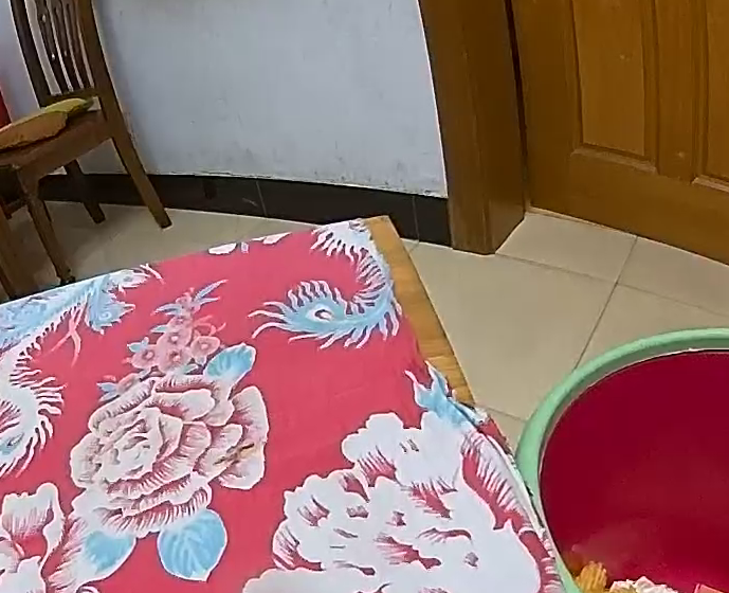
Prompt: Report the depth value at pixel (252, 185).
(1) 1.9 m
(2) 1.1 m
Response: 1

Prompt: Guess how far pixel (596, 453) is from the lens.
(1) 0.4 m
(2) 0.6 m
Response: 1

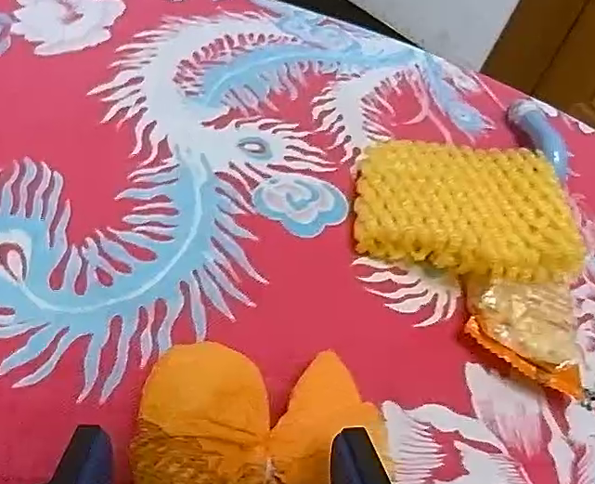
Prompt: Report the depth value at pixel (153, 40).
(1) 0.1 m
(2) 0.3 m
Response: 2

Prompt: Guess how far pixel (179, 466) is from the lens. Use m. Round it.
Response: 0.1 m

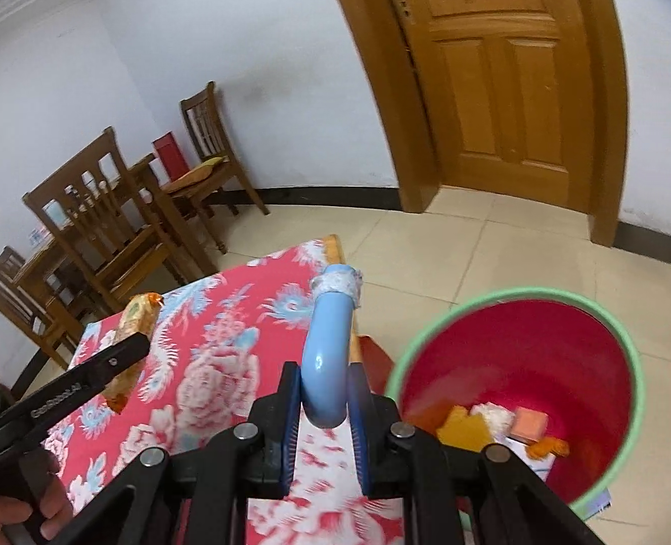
Prompt: Report the depth value at pixel (430, 148).
(1) 5.1 m
(2) 1.4 m
(3) 9.8 m
(4) 2.6 m
Response: 2

Prompt: Guess how far pixel (237, 214) is from the lens.
(1) 4.1 m
(2) 2.1 m
Response: 2

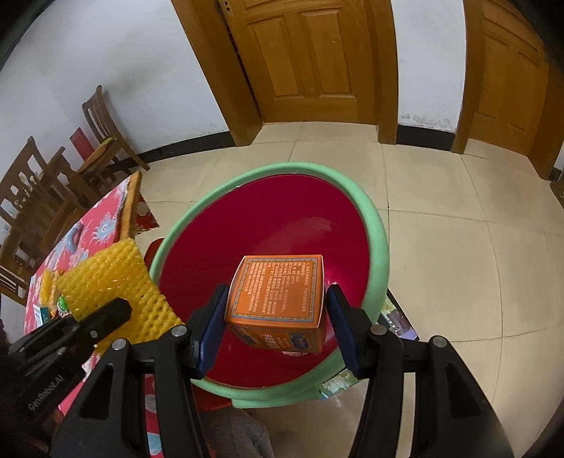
Prompt: Report the depth value at pixel (335, 196).
(1) 0.2 m
(2) 0.1 m
Response: 1

Prompt: Guess how far pixel (427, 89) is from the lens.
(1) 0.7 m
(2) 1.2 m
Response: 1

